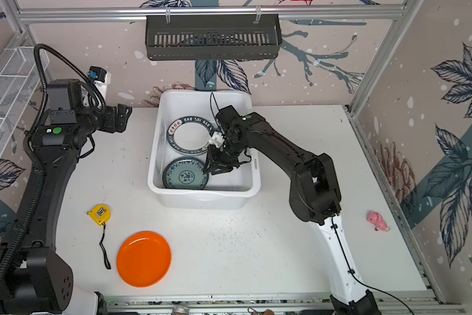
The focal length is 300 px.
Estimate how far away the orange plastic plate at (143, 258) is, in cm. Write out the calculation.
Actual span ≈ 15.3 cm
Edge pixels: (119, 246), (167, 271)
Span in the image = √((167 - 119)² + (271 - 246)²) = 54 px
Depth = focal length · actual span / span in the image = 300 · 15.3 / 54 = 85.0 cm
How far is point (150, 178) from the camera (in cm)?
86.2
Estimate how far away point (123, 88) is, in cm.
119.6
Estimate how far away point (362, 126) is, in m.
1.23
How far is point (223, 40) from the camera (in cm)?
107.0
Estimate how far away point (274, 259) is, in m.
0.86
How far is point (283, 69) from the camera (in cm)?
114.9
